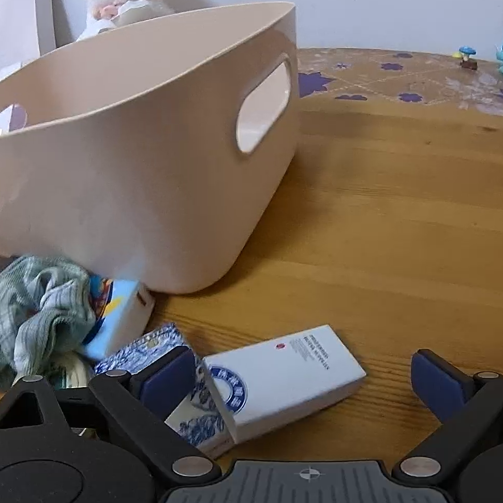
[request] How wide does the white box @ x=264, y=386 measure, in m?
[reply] 0.034 m
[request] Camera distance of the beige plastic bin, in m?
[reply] 0.138 m
